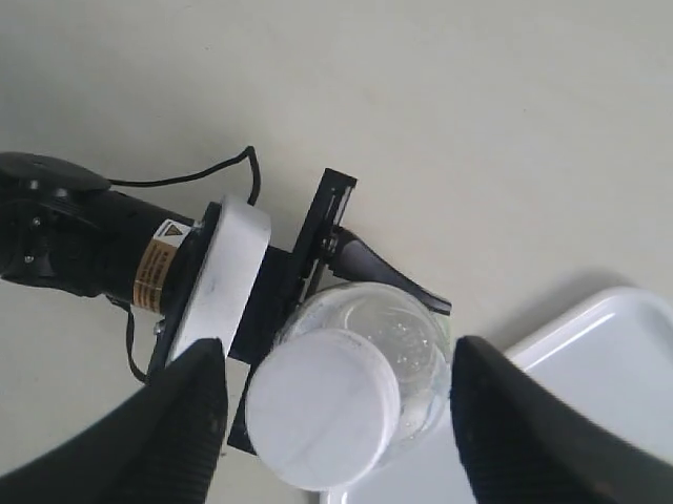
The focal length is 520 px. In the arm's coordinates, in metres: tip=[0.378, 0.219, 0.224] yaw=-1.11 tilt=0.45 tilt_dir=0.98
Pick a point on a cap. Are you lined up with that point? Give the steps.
Cap: at (321, 410)
Where the gripper would land: (350, 366)
Offset right in the picture ≈ -0.007 m
Offset up in the picture ≈ -0.011 m
Picture right, in the arm's axes = (cos(yaw), sin(yaw)) = (cos(-1.11), sin(-1.11)) = (0.445, -0.896)
Picture up, in the arm's axes = (-sin(yaw), cos(yaw)) = (0.896, 0.445)
Move = offset right × picture right + offset up × picture up = -0.007 × (0.445, -0.896) + (-0.011) × (0.896, 0.445) = (-0.013, 0.001) m
Target = tip + move = (0.378, 0.219) + (-0.013, 0.001) = (0.365, 0.220) m
Length of the move = √((-0.013)² + 0.001²) = 0.013 m
Lined up (within 0.02 m)? 0.013 < 0.02, so yes
